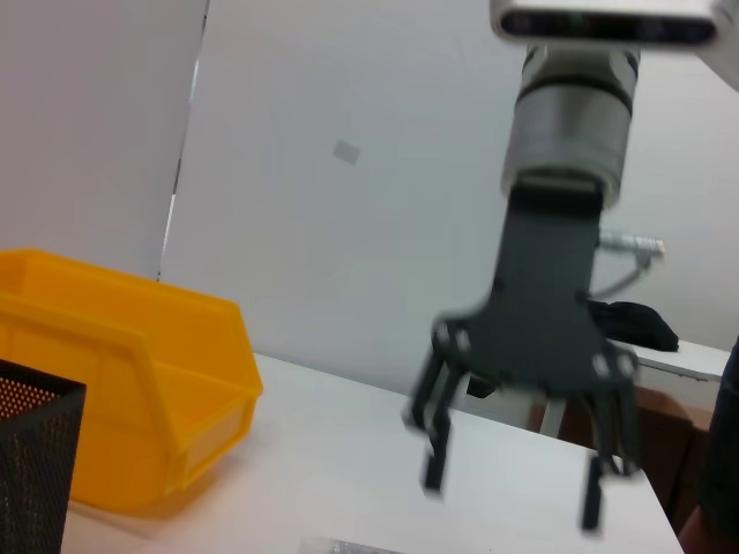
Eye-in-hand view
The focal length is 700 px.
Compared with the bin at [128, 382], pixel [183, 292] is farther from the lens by 13.1 cm.
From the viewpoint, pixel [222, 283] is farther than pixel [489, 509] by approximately 30.6 cm.
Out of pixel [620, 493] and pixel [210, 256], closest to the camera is pixel [620, 493].
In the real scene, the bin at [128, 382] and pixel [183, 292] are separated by 14.0 cm, point to point.
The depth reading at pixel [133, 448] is 42.0 cm.
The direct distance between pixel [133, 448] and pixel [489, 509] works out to 28.9 cm.
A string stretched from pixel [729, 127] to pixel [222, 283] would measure 238.6 cm.
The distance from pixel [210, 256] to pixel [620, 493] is 52.7 cm.
